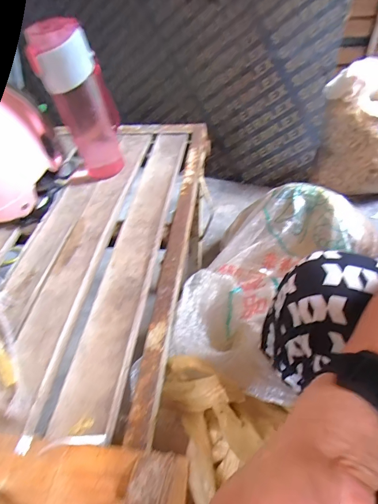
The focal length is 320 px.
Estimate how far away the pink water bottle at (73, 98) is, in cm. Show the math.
Edges: (43, 20), (117, 174)
Actual span ≈ 26.5 cm
Span in the image = √((117 - 43)² + (174 - 20)²) = 171 px
Depth = focal length × actual span / span in the image = 320 × 26.5 / 171 = 49.6 cm
